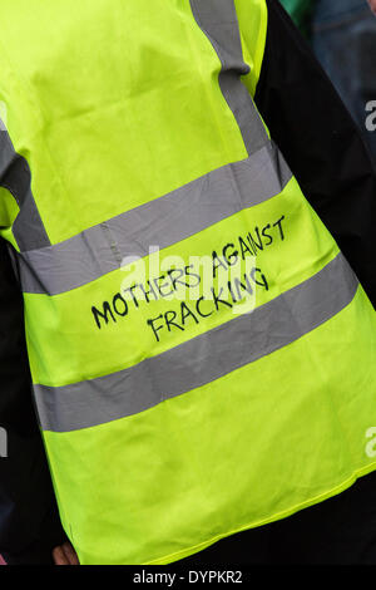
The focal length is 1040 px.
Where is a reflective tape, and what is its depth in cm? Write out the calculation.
Pixel: (199, 354)
Opposite edges: (41, 427), (357, 284)
Span in the image = √((357 - 41)² + (427 - 284)²) = 347 px
Real span ≈ 42.0 cm
Depth = focal length × real span / span in the image = 1040 × 42.0 / 347 = 125.9 cm
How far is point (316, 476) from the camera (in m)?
1.285
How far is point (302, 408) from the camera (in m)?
1.273
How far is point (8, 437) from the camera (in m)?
1.399
